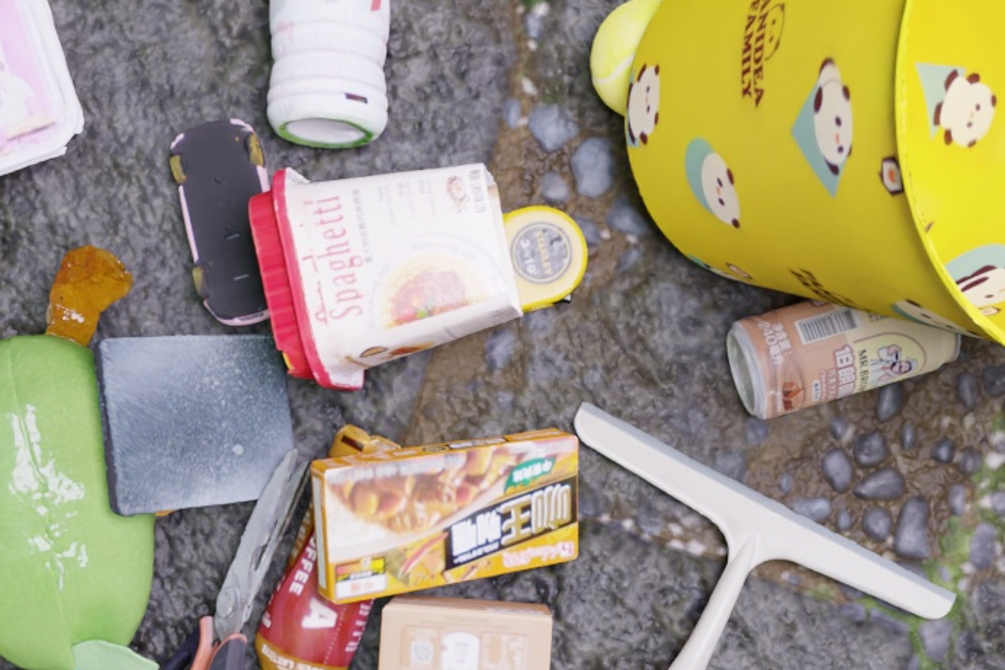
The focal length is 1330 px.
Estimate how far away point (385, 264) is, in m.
0.664
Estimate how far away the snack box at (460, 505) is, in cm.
73.8
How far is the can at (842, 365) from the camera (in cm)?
75.0
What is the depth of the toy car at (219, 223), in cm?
77.0
